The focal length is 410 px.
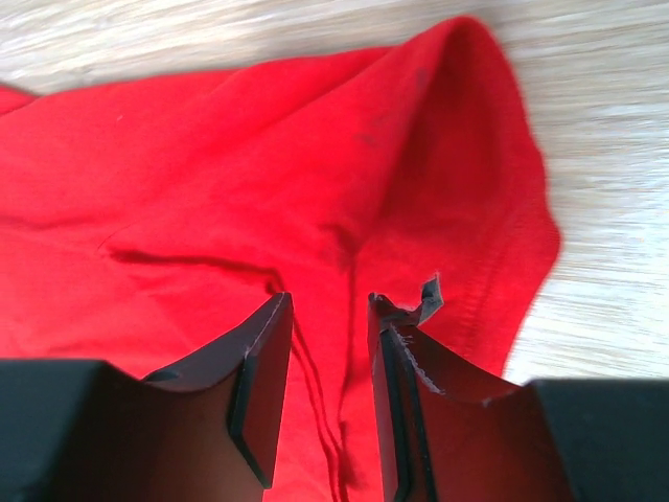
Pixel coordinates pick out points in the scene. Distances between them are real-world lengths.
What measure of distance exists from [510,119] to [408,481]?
0.120m

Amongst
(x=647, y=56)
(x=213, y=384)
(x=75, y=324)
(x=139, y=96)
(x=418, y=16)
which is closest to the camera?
(x=213, y=384)

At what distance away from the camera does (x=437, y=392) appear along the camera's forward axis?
0.198 ft

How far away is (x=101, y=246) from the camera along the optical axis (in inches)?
10.84

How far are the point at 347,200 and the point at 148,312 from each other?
0.592 feet

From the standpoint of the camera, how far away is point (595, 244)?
0.480 ft

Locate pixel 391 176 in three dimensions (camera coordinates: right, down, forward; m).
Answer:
(0.022, -0.030, 0.166)

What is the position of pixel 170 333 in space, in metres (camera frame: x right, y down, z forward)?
(-0.112, 0.056, 0.276)

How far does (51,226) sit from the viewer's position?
298mm

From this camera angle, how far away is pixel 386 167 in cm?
16.5

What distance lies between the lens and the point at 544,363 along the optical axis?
0.562 feet

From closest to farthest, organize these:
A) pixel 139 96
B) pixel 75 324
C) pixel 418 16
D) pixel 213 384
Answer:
pixel 213 384 < pixel 418 16 < pixel 139 96 < pixel 75 324

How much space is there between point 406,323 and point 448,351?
1.9 centimetres

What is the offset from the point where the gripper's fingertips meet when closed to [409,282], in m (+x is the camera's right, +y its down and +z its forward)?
(0.036, -0.003, 0.035)

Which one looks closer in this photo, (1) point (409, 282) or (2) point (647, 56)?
(2) point (647, 56)

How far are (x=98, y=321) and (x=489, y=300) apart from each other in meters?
0.289

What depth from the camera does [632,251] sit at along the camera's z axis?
14.2cm

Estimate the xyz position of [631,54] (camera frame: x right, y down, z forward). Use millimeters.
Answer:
(90, -59, 123)

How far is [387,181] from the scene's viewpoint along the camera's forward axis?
0.168 m

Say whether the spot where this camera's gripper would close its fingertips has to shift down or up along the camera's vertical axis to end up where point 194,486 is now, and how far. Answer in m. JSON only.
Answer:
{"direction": "down", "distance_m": 0.017}

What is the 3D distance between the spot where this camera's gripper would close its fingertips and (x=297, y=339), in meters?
0.083

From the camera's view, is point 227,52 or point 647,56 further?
point 227,52

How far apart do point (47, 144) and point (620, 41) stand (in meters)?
0.305

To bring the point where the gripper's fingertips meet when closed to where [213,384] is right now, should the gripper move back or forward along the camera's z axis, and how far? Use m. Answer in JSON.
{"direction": "back", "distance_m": 0.088}

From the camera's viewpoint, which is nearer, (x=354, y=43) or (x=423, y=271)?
(x=354, y=43)

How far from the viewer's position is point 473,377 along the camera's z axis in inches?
2.98

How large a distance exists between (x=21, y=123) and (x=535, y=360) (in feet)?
1.083
